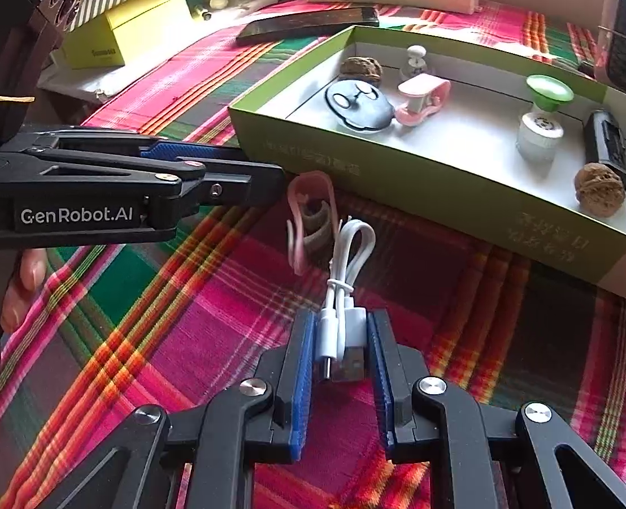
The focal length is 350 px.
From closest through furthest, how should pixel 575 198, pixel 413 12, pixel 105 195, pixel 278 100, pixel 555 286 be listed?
pixel 105 195
pixel 555 286
pixel 575 198
pixel 278 100
pixel 413 12

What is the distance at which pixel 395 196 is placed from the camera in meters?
0.152

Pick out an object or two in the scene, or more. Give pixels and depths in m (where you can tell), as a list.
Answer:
- green box (396, 170): 0.138 m
- bundled white USB cable (347, 269)
- pink looped band (309, 221)

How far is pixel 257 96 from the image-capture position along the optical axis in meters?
0.185

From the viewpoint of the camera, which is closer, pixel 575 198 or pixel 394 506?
pixel 394 506

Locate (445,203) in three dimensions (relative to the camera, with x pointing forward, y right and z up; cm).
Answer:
(13.6, 5.5, 2.1)

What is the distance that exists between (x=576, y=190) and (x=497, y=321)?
0.274 ft

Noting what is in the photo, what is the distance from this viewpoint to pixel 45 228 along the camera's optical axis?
70 millimetres

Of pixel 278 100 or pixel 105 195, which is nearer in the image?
pixel 105 195

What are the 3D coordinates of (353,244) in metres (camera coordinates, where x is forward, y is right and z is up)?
(0.141, 0.016, 0.004)

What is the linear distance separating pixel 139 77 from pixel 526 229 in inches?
18.68

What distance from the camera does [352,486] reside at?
0.098 metres

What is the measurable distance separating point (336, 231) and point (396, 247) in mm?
28

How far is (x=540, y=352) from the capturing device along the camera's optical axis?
11.1cm

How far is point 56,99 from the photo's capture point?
734 mm

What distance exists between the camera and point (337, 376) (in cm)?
11.3

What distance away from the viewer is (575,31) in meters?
0.300

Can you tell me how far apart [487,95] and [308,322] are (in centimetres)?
20.5
